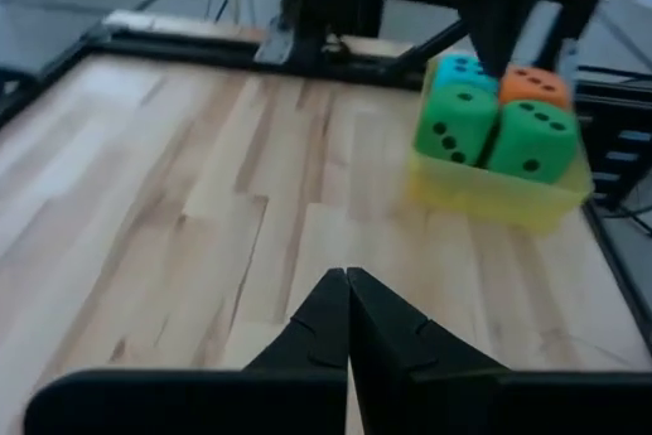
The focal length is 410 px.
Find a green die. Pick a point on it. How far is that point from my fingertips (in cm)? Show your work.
Where the fingertips would meet: pixel (347, 283), depth ≈ 11.0 cm
Green die: pixel (454, 122), depth ≈ 46.8 cm
Ahead = object depth − fingertip depth = 46.8 − 11.0 = 35.8 cm
Right of the fingertips ≈ 15.6 cm
Down from the fingertips ≈ -12.1 cm
Straight-line distance = √(ahead² + right² + down²) = √(35.8² + 15.6² + (-12.1)²) = 40.9 cm
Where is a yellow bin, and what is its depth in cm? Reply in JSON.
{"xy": [496, 198], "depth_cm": 43.2}
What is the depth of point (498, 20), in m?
0.316
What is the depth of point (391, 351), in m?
0.066
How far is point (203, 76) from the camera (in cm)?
64.4
